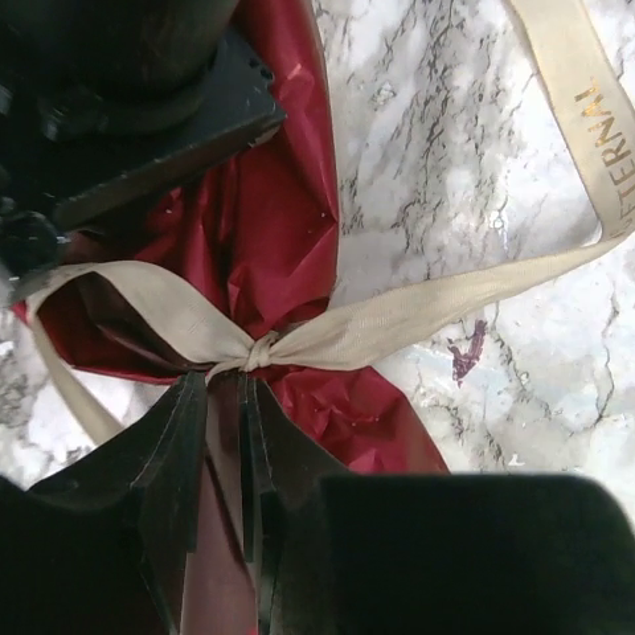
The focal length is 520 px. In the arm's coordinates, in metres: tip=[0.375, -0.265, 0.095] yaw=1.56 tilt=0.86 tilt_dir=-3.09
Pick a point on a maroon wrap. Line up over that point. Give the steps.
Maroon wrap: pixel (248, 234)
Where the gripper would land: (232, 376)
Gap right in the image ≈ 0.006 m
Gap up in the image ≈ 0.049 m
Image right, in the arm's axes = (cos(yaw), sin(yaw)) = (cos(1.56), sin(1.56)) = (0.011, 1.000)
Image up, in the arm's axes = (-sin(yaw), cos(yaw)) = (-1.000, 0.011)
Move = gap right × image right + gap up × image up = 0.006 × (0.011, 1.000) + 0.049 × (-1.000, 0.011) = (-0.049, 0.007) m
New position = tip + move = (0.375, -0.265) + (-0.049, 0.007) = (0.326, -0.258) m
Length of the move = √((-0.049)² + 0.007²) = 0.049 m
Lined up before moving (within 0.02 m)? 0.049 ≥ 0.02, so no
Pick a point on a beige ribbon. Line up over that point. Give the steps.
Beige ribbon: pixel (598, 119)
Where the gripper would land: (232, 376)
Gap right in the image ≈ 0.147 m
Gap up in the image ≈ 0.101 m
Image right, in the arm's axes = (cos(yaw), sin(yaw)) = (cos(1.56), sin(1.56)) = (0.011, 1.000)
Image up, in the arm's axes = (-sin(yaw), cos(yaw)) = (-1.000, 0.011)
Move = gap right × image right + gap up × image up = 0.147 × (0.011, 1.000) + 0.101 × (-1.000, 0.011) = (-0.099, 0.148) m
New position = tip + move = (0.375, -0.265) + (-0.099, 0.148) = (0.276, -0.117) m
Length of the move = √((-0.099)² + 0.148²) = 0.178 m
Lined up before moving (within 0.02 m)? 0.178 ≥ 0.02, so no
